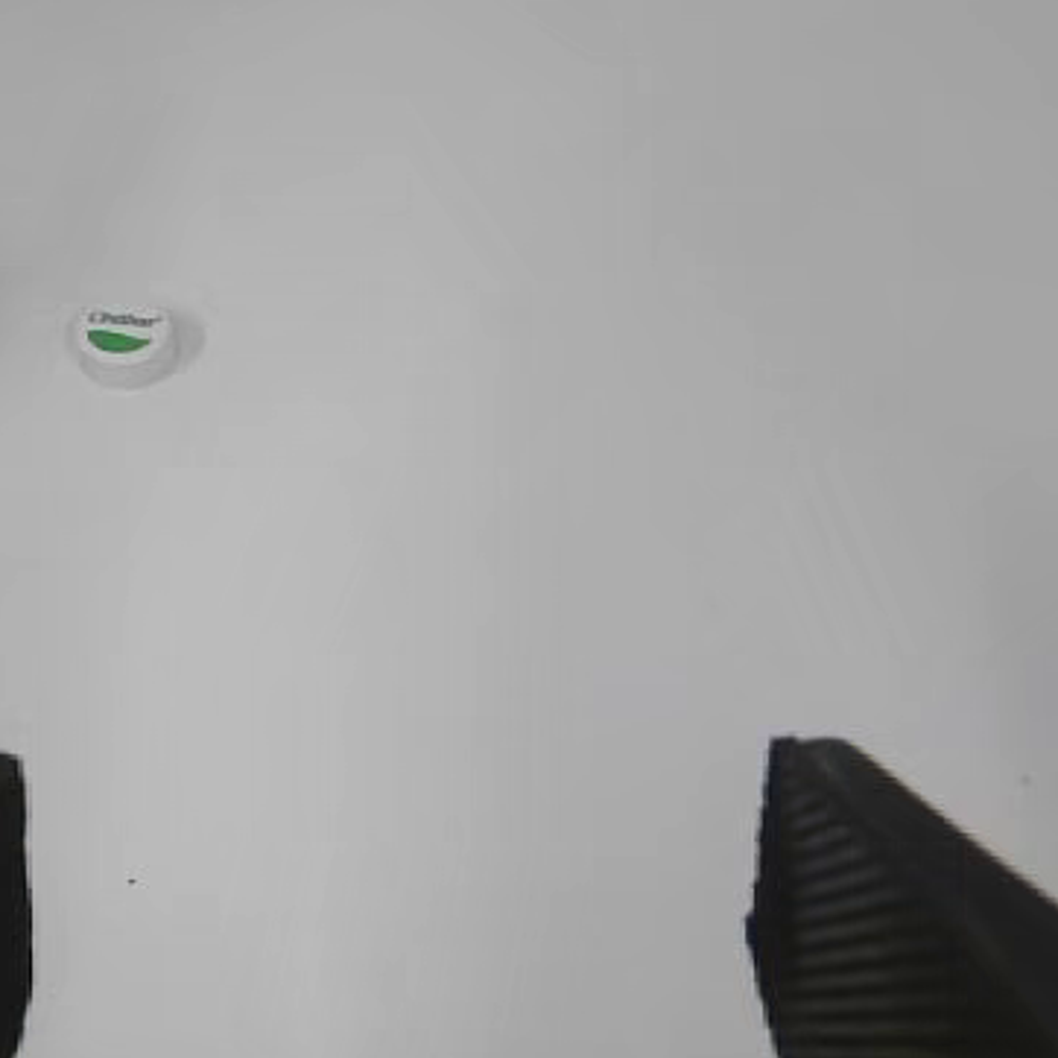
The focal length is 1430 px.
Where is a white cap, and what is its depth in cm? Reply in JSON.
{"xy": [124, 343], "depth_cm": 44.8}
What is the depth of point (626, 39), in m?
0.562
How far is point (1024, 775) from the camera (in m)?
0.380
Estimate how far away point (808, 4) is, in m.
0.576
